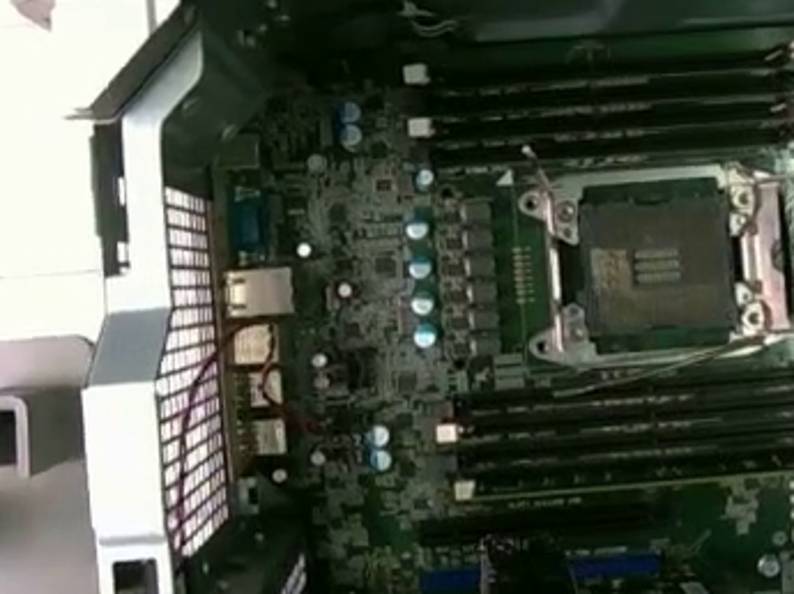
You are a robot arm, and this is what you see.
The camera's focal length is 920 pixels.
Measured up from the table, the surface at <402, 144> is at 0.02 m.
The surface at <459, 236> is 0.02 m above the table.
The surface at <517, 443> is 0.02 m above the table.
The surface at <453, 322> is 0.02 m above the table.
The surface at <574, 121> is 0.02 m above the table.
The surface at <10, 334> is 0.00 m above the table.
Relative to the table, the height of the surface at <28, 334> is 0.00 m.
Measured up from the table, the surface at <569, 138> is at 0.02 m.
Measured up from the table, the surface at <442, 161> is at 0.02 m.
